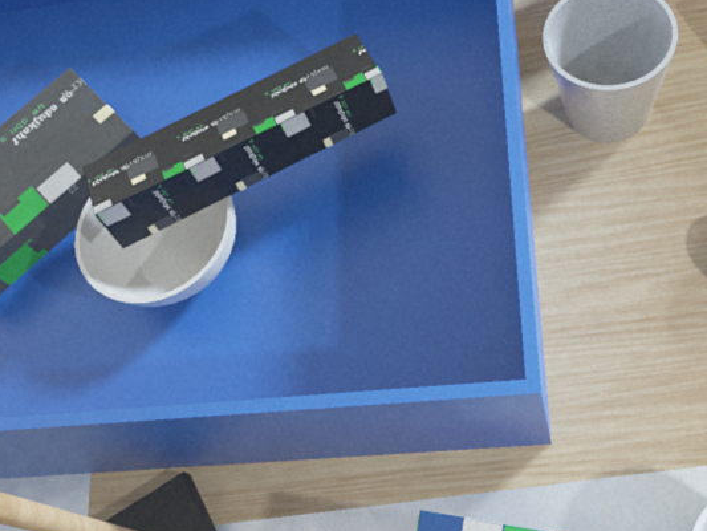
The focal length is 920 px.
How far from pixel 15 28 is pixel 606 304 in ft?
1.77

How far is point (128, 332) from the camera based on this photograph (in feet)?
2.13

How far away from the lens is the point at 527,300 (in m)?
0.47

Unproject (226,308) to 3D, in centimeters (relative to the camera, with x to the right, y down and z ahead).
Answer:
(-8.7, 2.9, 63.8)

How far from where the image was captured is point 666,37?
561mm

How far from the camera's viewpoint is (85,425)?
0.50 m

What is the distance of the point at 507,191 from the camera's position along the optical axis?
0.62m

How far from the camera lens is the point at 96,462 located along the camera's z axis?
58.7 centimetres

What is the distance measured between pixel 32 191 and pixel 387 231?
0.25m

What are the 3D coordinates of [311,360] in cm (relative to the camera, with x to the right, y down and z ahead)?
(-2.7, 6.2, 60.8)

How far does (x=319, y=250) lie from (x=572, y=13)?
23.2 centimetres

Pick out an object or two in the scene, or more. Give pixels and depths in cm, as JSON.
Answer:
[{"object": "cup", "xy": [609, 53], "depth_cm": 62.1}]

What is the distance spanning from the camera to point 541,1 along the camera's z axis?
26.76 inches

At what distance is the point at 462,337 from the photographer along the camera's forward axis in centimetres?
59.0
